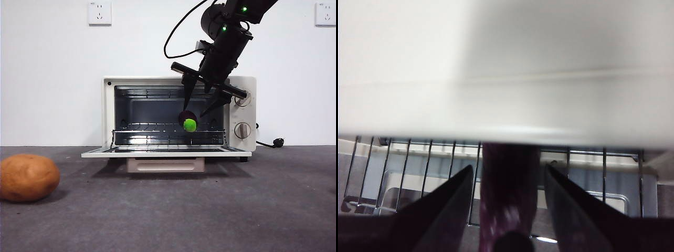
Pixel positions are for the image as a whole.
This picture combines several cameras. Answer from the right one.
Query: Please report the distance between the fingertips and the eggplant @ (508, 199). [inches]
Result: 0.6 inches
